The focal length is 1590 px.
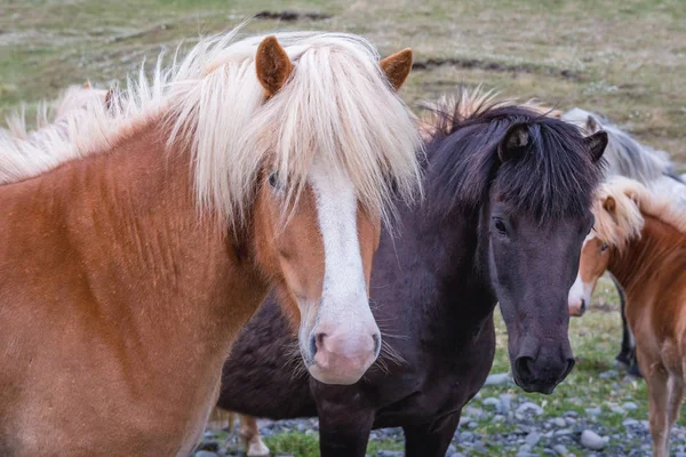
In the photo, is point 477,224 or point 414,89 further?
point 414,89

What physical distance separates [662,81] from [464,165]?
43.1 m

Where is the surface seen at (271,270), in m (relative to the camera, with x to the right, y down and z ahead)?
(-0.24, 0.14, 5.41)

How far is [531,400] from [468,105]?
20.2ft

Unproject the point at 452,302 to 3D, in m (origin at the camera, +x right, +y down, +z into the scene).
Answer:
(0.53, 0.36, 7.75)

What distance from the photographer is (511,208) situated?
6961mm

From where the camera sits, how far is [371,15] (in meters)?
72.7

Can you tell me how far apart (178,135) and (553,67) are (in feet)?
154

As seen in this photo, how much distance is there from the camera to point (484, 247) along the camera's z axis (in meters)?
7.38

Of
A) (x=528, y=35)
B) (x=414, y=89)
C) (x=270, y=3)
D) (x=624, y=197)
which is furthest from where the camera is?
(x=270, y=3)

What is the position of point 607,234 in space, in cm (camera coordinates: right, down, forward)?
(216, 5, 1300)

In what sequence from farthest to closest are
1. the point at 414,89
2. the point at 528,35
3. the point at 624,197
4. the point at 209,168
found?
the point at 528,35, the point at 414,89, the point at 624,197, the point at 209,168

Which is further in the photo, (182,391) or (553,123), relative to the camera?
(553,123)

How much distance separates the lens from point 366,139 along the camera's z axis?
509 centimetres

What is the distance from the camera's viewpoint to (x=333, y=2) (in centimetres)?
7925

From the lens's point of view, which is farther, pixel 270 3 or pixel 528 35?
pixel 270 3

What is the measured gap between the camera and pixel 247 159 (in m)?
5.13

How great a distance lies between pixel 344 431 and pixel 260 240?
8.43 feet

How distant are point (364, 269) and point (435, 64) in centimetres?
4627

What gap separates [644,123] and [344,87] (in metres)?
37.1

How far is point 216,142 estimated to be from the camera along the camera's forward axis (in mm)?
5254

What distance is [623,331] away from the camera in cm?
1689

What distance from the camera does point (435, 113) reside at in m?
8.85
